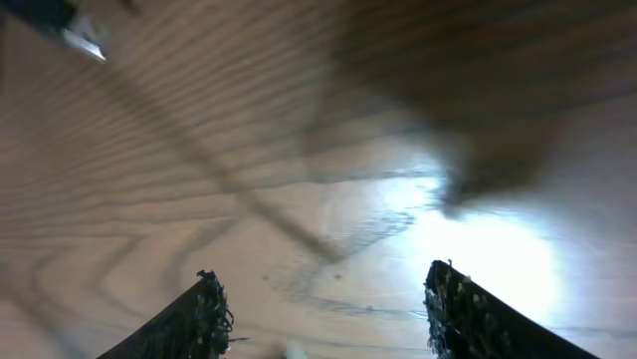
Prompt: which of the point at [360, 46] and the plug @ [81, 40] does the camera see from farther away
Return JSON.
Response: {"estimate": "plug @ [81, 40]"}

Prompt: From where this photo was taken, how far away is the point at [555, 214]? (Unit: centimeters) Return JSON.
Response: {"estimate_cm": 9.8}

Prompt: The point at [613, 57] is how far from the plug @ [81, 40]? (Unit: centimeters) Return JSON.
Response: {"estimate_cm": 19.7}

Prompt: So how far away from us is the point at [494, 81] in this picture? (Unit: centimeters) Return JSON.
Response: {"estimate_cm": 9.0}

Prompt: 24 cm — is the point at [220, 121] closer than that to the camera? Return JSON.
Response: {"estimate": true}

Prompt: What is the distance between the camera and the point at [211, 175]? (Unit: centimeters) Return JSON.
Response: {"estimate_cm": 15.0}

